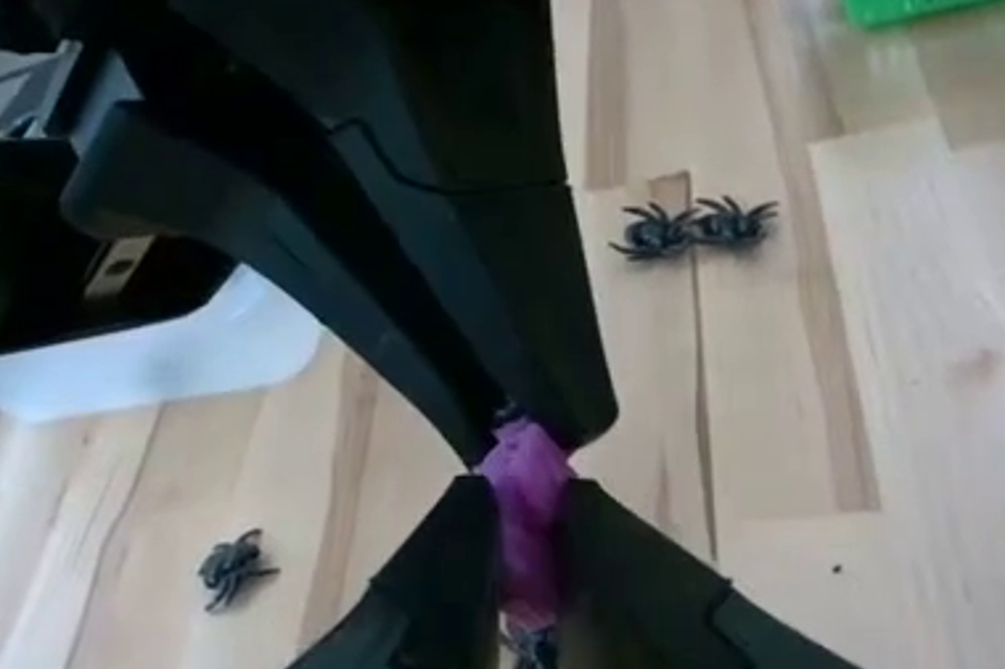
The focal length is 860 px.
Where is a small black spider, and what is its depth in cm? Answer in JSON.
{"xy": [733, 228], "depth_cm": 30.5}
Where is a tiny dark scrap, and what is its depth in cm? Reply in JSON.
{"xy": [532, 659], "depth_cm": 23.7}
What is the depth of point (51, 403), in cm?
38.4
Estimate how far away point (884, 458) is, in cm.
23.4
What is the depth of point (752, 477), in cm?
24.7
